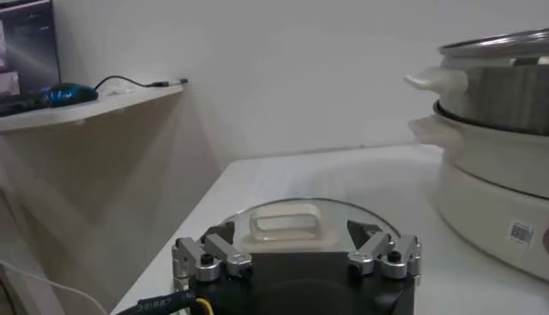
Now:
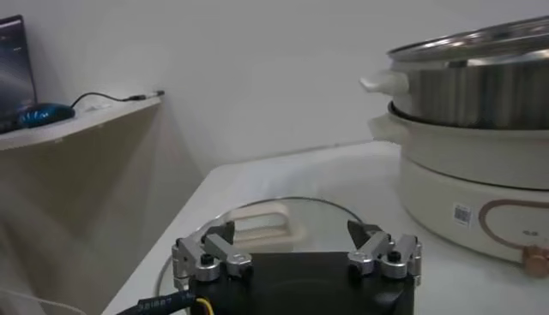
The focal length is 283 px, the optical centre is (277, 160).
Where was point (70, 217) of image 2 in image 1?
[84, 202]
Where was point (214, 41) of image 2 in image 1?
[242, 31]
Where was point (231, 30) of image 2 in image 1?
[261, 20]
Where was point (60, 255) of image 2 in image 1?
[72, 239]
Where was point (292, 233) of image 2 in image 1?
[321, 236]
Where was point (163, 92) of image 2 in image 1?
[186, 81]
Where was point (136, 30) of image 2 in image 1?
[164, 15]
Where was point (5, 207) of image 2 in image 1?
[23, 187]
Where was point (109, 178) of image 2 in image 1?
[125, 165]
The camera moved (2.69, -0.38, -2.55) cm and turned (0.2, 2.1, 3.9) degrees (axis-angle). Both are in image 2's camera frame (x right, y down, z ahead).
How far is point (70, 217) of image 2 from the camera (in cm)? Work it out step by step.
Same point in image 1: (84, 202)
Lens distortion: small
Corrected for the turn = (84, 202) rotated by (-0.2, -2.1, -3.9) degrees = (72, 218)
Disparity in x = 72 − 70 = 2 px, too small to triangulate
Depth by eye ≈ 87.6 cm
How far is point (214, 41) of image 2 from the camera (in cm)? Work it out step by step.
Same point in image 1: (242, 31)
Lens distortion: small
Corrected for the turn = (242, 31) rotated by (-0.2, -2.1, -3.9) degrees = (223, 34)
Disparity in x = 223 − 214 = 9 px, too small to triangulate
Depth by eye ≈ 65.8 cm
